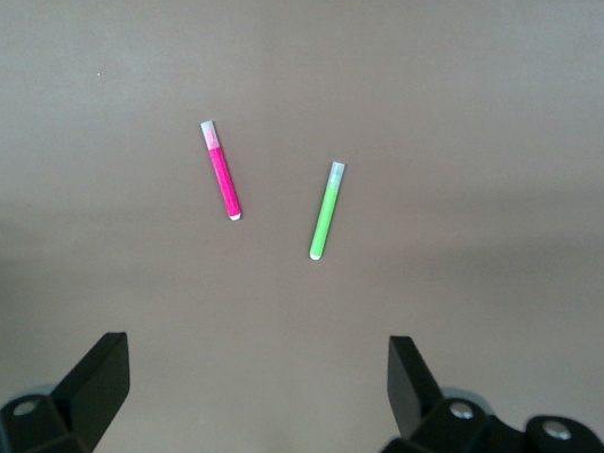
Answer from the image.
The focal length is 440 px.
Please find the distance between the green pen @ (x=325, y=212) and the gripper's fingertips. In inches, please. Write numbers in words.
=> sixteen inches
Figure out whether the pink pen @ (x=221, y=171) lies left or right of the hand.
=> left
How much more must the gripper move forward for its fingers to be level with the pink pen @ (x=221, y=171) (inches)? Write numbers in words.
=> sixteen inches
